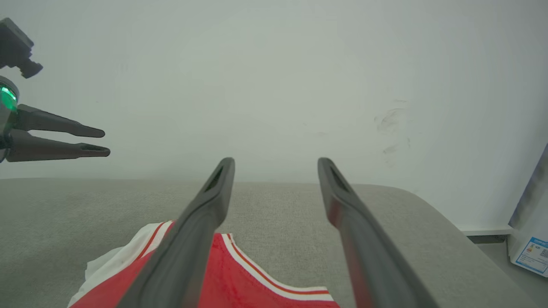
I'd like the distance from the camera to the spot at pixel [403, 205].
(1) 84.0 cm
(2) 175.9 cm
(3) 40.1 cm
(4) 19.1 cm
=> 3
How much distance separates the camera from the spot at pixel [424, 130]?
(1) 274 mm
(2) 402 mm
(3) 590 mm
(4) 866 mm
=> 3
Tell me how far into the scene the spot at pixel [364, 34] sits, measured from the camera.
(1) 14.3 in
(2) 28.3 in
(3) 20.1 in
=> 3
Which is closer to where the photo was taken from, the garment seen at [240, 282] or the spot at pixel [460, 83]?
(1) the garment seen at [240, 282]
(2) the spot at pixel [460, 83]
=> 1
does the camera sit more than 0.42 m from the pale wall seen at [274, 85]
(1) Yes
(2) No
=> 1
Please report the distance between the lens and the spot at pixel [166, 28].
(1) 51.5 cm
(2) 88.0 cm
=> 1
